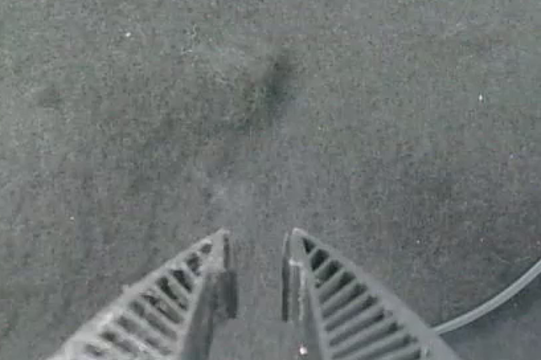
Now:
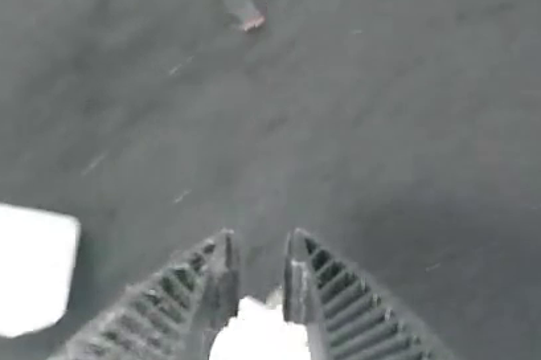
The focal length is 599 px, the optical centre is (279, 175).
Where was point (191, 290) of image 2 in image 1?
on the gripper
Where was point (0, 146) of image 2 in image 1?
out of view
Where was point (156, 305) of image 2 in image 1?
on the gripper
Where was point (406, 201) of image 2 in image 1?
hidden
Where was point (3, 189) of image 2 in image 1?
out of view
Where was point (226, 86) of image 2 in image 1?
out of view
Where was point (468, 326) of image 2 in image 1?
out of view
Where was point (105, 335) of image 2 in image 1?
on the gripper
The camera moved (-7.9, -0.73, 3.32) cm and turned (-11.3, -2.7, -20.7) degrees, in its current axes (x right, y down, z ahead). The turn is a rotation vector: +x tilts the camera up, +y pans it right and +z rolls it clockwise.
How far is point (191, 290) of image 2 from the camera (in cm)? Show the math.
Same point in image 1: it moves with the camera, so can't triangulate
Depth by eye ≈ 11.1 cm
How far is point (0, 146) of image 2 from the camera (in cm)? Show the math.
Same point in image 1: out of view, so can't triangulate
Depth by eye ≈ 17.4 cm
